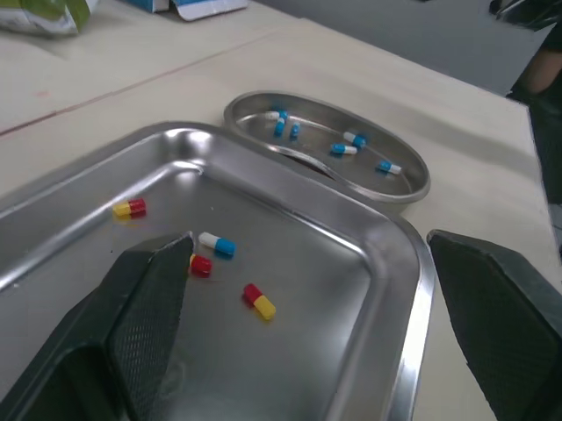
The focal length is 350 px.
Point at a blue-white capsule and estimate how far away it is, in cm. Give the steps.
Position in the image: (357, 140)
Edges: (343, 134), (365, 145)
Size in pixels = √((365 - 343)² + (145 - 134)²) = 25 px
True size ≈ 2.4 cm
Depth = focal length × true size / size in pixels = 350 × 2.4 / 25 = 33.6 cm
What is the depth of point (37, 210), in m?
0.174
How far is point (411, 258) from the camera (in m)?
0.203
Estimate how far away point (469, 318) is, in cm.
7.7
